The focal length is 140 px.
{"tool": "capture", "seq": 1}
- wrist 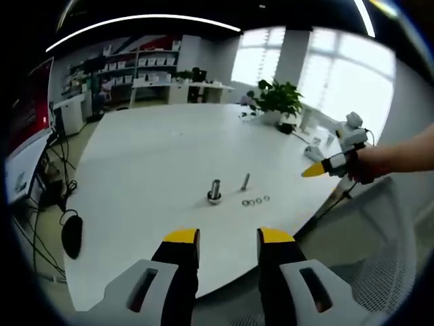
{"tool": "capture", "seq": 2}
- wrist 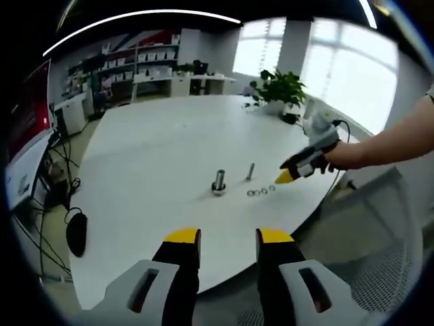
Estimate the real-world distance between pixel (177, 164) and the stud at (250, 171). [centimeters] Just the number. 21.7
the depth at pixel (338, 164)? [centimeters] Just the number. 24.2
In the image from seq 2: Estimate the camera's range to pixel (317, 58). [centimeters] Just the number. 169.8
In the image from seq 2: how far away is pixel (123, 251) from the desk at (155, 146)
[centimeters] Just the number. 37.9
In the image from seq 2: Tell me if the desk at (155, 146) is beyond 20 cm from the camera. Yes
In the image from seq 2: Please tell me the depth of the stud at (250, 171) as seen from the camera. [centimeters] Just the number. 39.2
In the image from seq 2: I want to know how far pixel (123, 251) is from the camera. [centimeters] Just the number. 19.4
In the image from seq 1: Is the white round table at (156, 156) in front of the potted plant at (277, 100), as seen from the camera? Yes
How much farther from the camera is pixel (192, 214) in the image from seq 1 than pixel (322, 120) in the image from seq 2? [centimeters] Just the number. 8.0
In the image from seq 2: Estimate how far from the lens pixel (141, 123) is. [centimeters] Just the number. 61.0
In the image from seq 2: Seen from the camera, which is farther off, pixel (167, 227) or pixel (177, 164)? pixel (177, 164)
